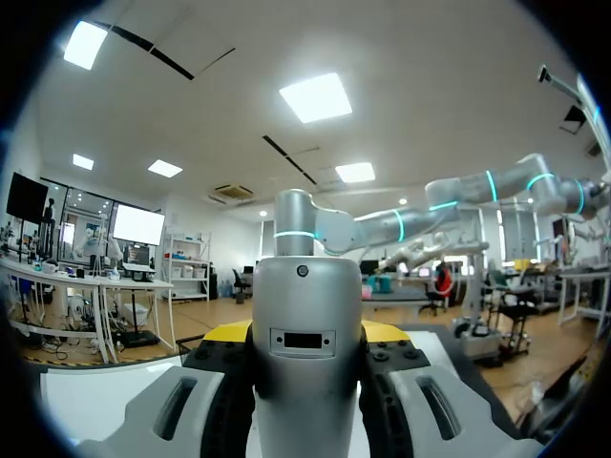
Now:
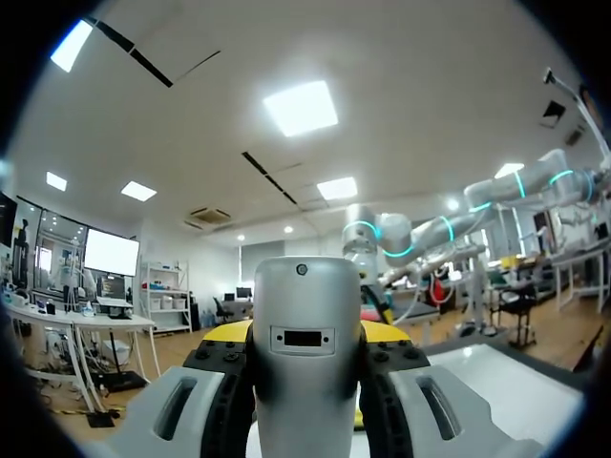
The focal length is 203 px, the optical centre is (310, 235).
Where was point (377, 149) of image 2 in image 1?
[393, 137]
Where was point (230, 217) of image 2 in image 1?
[253, 193]
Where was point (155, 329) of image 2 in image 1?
[173, 296]
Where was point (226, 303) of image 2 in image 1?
[245, 275]
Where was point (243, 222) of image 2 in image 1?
[266, 199]
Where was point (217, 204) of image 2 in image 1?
[240, 181]
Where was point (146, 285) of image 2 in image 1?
[169, 255]
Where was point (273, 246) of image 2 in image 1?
hidden
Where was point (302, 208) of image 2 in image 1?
[322, 189]
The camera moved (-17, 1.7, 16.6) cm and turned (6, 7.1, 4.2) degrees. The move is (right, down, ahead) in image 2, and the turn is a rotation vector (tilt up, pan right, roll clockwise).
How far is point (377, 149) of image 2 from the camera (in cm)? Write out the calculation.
Same point in image 1: (393, 137)
Lens distortion: too large to triangulate
Depth ≈ 237.8 cm
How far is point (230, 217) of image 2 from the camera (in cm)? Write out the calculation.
Same point in image 1: (253, 193)
Lens distortion: small
With the camera's turn undone = (253, 193) rotated by (-6, -7.1, -4.2) degrees = (224, 219)
Disparity in x = 224 − 230 = -6 px, too small to triangulate
Depth ≈ 414.8 cm
